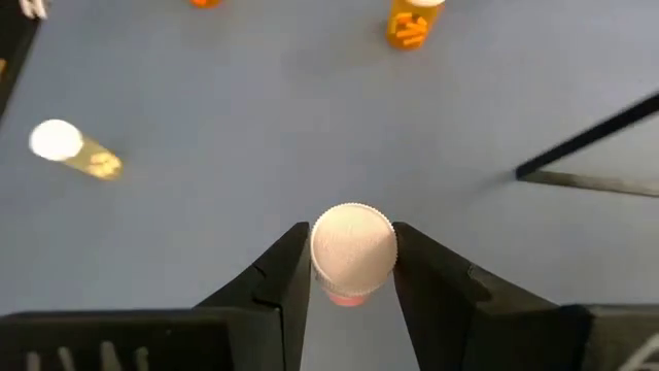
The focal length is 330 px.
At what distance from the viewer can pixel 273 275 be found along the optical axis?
0.070 meters

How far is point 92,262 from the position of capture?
0.256 metres

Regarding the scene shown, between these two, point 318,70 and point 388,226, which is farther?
point 318,70

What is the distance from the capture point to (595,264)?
0.261 meters

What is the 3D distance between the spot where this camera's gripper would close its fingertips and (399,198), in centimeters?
17.1

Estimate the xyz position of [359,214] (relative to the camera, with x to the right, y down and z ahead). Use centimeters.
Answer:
(1.0, 0.9, 10.0)

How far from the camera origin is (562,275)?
0.258 m

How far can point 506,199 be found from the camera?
27.5 centimetres

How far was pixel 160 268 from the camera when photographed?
0.256 metres

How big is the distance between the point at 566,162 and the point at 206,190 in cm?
30.4

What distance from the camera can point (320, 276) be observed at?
95 mm

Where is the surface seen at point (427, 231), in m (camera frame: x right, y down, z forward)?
(0.079, 0.037, 0.266)

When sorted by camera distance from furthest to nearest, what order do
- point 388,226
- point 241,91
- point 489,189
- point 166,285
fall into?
point 241,91 → point 489,189 → point 166,285 → point 388,226

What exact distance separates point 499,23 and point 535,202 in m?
0.178

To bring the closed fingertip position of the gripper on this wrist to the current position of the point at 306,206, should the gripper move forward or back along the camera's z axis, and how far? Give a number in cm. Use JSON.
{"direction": "forward", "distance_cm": 16.2}

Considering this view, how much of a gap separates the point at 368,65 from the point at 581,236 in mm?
228

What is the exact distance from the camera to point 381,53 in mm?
312

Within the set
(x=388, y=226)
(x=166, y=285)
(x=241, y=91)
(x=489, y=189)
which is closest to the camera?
(x=388, y=226)

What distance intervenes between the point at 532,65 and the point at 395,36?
131 millimetres

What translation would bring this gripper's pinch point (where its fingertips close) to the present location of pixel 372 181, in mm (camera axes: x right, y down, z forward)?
(26, -21, 168)

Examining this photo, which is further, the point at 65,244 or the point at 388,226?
the point at 65,244

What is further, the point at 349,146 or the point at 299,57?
the point at 299,57

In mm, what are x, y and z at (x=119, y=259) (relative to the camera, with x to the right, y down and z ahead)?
(-160, 57, 257)

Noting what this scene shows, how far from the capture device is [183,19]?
12.60 inches

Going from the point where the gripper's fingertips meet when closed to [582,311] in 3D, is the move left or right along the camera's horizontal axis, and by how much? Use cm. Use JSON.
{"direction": "right", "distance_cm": 2.0}

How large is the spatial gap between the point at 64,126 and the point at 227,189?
115 mm

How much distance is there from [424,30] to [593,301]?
0.842ft
